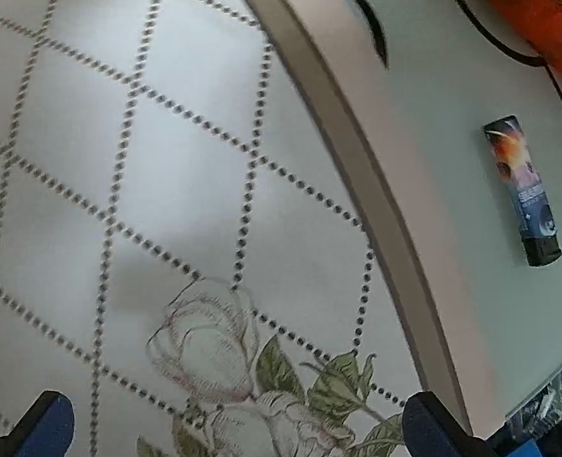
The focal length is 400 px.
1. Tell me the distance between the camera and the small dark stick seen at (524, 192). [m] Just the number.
0.188
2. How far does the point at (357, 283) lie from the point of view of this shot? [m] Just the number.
0.177
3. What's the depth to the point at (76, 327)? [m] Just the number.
0.154
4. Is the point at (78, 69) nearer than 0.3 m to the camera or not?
yep
